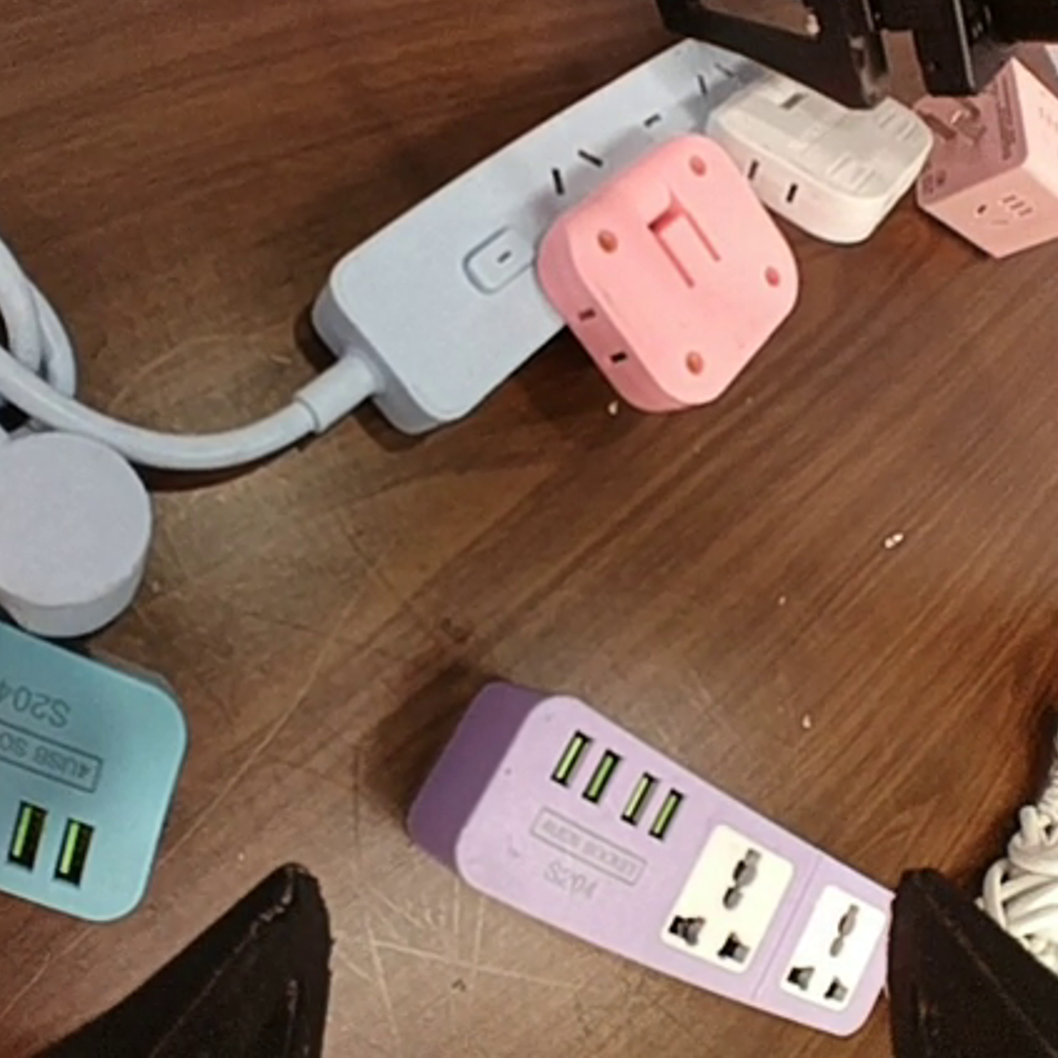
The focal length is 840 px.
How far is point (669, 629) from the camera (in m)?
0.24
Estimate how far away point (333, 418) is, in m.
0.18
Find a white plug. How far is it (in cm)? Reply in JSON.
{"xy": [831, 168], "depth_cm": 20.3}
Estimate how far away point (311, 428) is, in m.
0.18
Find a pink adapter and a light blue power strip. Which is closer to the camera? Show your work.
Pink adapter: at (669, 271), depth ≈ 19.7 cm
Light blue power strip: at (13, 764), depth ≈ 12.1 cm
Comparison: 12.1 < 19.7
Closer to the camera: light blue power strip
